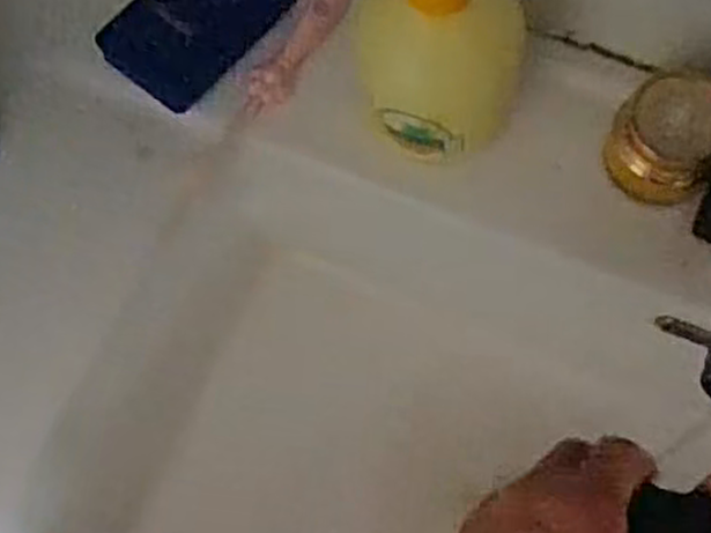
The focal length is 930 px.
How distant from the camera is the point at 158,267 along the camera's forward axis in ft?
1.763

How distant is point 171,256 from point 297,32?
14.6cm

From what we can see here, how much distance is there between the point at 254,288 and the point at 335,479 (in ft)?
0.504

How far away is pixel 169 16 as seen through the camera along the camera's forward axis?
0.539 meters

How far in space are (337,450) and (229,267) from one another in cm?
15.8

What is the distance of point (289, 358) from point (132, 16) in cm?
22.8

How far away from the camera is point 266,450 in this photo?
618 mm

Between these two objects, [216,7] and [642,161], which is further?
[216,7]

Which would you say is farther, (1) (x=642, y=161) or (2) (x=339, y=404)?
(2) (x=339, y=404)

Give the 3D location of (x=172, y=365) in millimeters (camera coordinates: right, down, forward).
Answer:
(-106, 58, 565)

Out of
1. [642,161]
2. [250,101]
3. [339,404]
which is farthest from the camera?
[339,404]

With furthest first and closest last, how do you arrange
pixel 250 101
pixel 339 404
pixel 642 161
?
pixel 339 404
pixel 250 101
pixel 642 161

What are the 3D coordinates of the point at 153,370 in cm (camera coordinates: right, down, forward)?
(-11.6, 6.0, 55.8)

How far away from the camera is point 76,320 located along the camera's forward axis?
51.8 centimetres

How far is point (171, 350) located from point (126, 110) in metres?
0.141

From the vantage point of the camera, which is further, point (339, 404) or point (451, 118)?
point (339, 404)

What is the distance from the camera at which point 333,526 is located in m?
0.648

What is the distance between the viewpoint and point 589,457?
40.9 centimetres

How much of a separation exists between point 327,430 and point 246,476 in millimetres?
60

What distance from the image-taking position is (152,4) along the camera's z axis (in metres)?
0.541

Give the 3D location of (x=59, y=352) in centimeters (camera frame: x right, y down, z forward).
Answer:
(-15.5, 4.5, 51.7)

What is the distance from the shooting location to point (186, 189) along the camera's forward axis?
1.740 ft

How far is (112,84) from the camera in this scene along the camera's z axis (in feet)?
1.720
